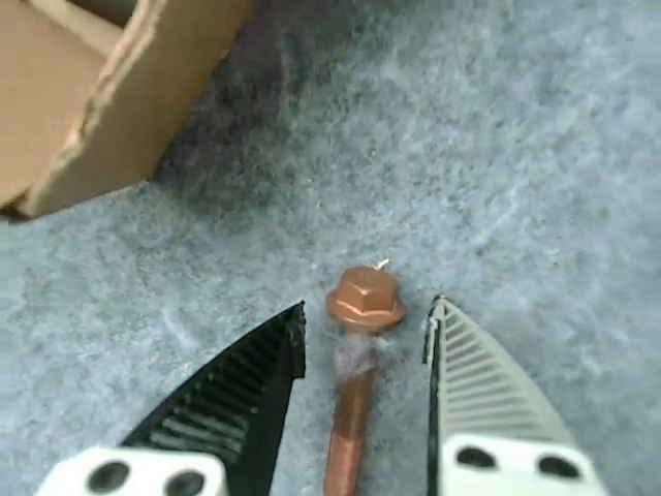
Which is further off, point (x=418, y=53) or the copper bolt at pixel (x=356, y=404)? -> The copper bolt at pixel (x=356, y=404)
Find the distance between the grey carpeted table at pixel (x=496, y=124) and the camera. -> Around 4.5in
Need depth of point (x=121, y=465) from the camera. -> Around 2.9in
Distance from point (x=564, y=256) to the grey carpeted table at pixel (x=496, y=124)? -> Around 1.5in
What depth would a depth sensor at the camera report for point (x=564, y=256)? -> Around 4.7in
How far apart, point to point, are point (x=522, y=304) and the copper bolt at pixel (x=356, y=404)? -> Around 2.1in
